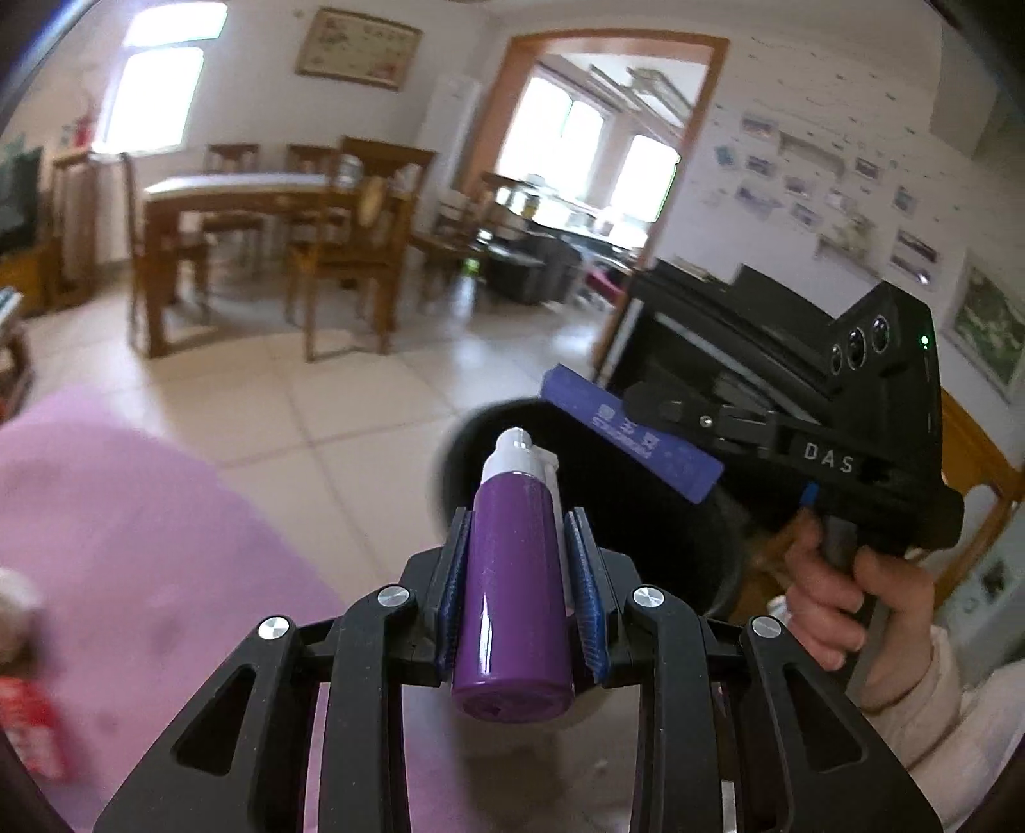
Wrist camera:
In standard image pixel coordinates, would the check x(the black piano) < x(the purple spray bottle near [512, 589]) pass?

no

Which edge of the photo, right or left, is the black piano farther from?

left

Starting a slow downward pan at the top of the picture, which would a viewer see before the other: the purple spray bottle near [512, 589] or the black piano?

the black piano

